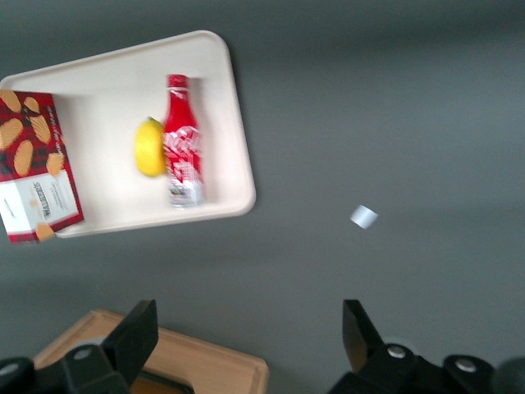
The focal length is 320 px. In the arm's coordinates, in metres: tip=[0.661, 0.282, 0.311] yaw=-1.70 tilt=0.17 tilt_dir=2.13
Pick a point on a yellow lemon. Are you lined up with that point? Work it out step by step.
Yellow lemon: at (150, 160)
Going straight down, the gripper lands at: (288, 182)
Offset right in the image ≈ -0.189 m
Offset up in the image ≈ 0.040 m
Image right, in the arm's axes = (cos(yaw), sin(yaw)) = (cos(-1.70), sin(-1.70)) = (-0.129, -0.992)
Image up, in the arm's axes = (-sin(yaw), cos(yaw)) = (0.992, -0.129)
Move = offset right · image right + offset up · image up = -0.189 · (-0.129, -0.992) + 0.040 · (0.992, -0.129) = (0.064, 0.182) m
New position = tip + move = (0.661, 0.282) + (0.064, 0.182) = (0.725, 0.464) m
Length of the move = √(0.064² + 0.182²) = 0.193 m
Lined up (within 0.02 m)? 0.193 ≥ 0.02, so no
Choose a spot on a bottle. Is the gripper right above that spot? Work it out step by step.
Bottle: at (181, 129)
Going straight down, the gripper lands at: (288, 182)
Offset right in the image ≈ -0.143 m
Offset up in the image ≈ 0.081 m
Image right, in the arm's axes = (cos(yaw), sin(yaw)) = (cos(-1.70), sin(-1.70)) = (-0.129, -0.992)
Image up, in the arm's axes = (-sin(yaw), cos(yaw)) = (0.992, -0.129)
Move = offset right · image right + offset up · image up = -0.143 · (-0.129, -0.992) + 0.081 · (0.992, -0.129) = (0.099, 0.131) m
New position = tip + move = (0.661, 0.282) + (0.099, 0.131) = (0.760, 0.413) m
Length of the move = √(0.099² + 0.131²) = 0.164 m
Lined up (within 0.02 m)? 0.164 ≥ 0.02, so no
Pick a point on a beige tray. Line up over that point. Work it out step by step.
Beige tray: at (212, 368)
Going straight down, the gripper lands at: (288, 182)
Offset right in the image ≈ -0.121 m
Offset up in the image ≈ -0.293 m
Image right, in the arm's axes = (cos(yaw), sin(yaw)) = (cos(-1.70), sin(-1.70)) = (-0.129, -0.992)
Image up, in the arm's axes = (-sin(yaw), cos(yaw)) = (0.992, -0.129)
Move = offset right · image right + offset up · image up = -0.121 · (-0.129, -0.992) + (-0.293) · (0.992, -0.129) = (-0.275, 0.158) m
New position = tip + move = (0.661, 0.282) + (-0.275, 0.158) = (0.386, 0.440) m
Length of the move = √((-0.275)² + 0.158²) = 0.317 m
Lined up to begin with (within 0.02 m)? 0.317 ≥ 0.02, so no
